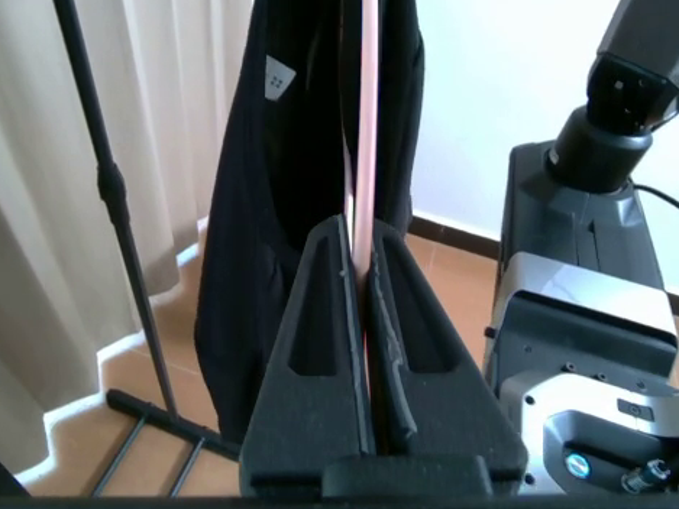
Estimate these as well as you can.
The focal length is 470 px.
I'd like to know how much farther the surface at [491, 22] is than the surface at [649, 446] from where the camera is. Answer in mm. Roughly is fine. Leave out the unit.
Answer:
898
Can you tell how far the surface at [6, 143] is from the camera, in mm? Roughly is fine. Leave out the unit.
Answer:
739
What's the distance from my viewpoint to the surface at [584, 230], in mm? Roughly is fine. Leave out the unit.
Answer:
504
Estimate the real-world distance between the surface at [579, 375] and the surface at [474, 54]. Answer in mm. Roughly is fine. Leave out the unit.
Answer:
1143
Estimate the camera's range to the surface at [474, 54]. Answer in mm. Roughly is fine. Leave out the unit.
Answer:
1321
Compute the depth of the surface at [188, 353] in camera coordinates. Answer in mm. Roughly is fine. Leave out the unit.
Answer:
1379
